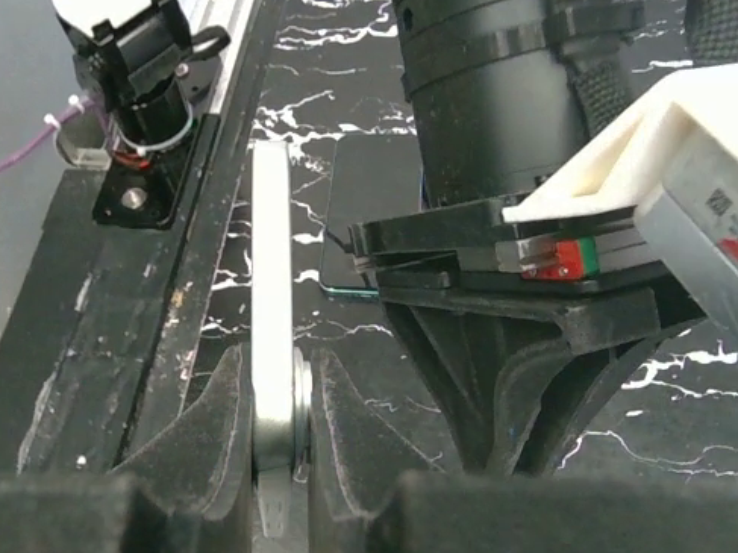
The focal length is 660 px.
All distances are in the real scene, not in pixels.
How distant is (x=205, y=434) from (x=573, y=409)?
5.46 inches

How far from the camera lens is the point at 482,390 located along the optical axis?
196mm

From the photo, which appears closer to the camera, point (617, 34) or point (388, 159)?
point (617, 34)

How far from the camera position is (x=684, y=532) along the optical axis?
0.112 ft

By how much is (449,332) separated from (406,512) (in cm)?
16.0

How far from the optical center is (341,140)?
1.798 feet

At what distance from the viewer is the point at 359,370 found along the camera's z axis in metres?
0.447

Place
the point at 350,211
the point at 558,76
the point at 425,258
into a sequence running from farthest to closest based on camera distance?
the point at 350,211, the point at 425,258, the point at 558,76

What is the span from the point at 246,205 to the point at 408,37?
36.3 cm

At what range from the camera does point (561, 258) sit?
0.137 metres

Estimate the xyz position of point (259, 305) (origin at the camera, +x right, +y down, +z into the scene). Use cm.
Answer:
(-2.0, 0.5, 11.6)

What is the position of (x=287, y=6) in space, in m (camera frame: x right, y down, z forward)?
(-0.083, -0.270, 0.648)

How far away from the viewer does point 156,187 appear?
529mm

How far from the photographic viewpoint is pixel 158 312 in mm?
479

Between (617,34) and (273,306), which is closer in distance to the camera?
(273,306)

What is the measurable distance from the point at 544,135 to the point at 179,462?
0.116 m

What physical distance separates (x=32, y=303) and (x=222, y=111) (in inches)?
9.25

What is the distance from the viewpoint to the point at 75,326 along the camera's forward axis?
46.9 cm

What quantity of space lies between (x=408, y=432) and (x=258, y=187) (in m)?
0.322

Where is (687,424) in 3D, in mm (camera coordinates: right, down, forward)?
(193, 91, 423)

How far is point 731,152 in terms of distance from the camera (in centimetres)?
9.3

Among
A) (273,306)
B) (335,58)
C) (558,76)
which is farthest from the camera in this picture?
(335,58)

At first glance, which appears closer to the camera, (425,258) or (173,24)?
(425,258)
